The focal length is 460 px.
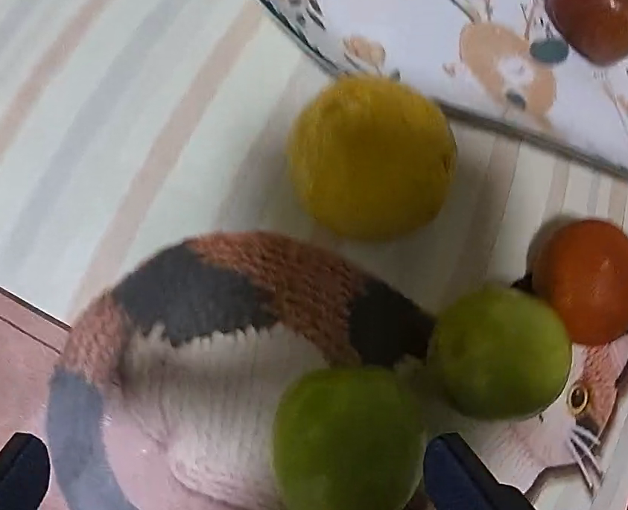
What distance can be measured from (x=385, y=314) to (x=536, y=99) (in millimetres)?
146

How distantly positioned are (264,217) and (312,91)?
0.066 metres

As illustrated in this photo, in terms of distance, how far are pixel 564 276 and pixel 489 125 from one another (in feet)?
0.291

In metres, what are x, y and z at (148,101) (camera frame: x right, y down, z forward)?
(-0.073, -0.072, 0.191)

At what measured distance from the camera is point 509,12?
0.230m

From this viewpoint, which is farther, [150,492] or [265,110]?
[265,110]

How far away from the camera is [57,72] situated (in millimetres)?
188

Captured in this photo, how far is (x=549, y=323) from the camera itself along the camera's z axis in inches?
5.99

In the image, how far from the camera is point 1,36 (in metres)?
0.187

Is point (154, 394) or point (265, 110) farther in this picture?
point (265, 110)

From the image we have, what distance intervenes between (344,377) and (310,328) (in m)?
0.040

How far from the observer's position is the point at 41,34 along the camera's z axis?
0.625 feet

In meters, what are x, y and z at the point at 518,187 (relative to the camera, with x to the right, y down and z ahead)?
(0.103, -0.035, 0.212)

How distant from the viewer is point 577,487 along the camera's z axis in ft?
0.624

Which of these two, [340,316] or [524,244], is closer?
[340,316]

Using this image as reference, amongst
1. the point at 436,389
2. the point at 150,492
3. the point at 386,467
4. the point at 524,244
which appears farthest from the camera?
the point at 524,244

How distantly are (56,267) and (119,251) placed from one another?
29 mm

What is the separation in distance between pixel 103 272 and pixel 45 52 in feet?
0.409

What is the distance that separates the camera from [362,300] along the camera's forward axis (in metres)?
0.189

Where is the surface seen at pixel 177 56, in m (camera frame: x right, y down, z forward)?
(-0.061, -0.096, 0.198)

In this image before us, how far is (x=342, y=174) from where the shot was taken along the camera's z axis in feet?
0.468

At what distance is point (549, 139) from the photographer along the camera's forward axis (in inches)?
7.58

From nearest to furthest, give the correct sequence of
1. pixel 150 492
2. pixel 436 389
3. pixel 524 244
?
1. pixel 150 492
2. pixel 436 389
3. pixel 524 244
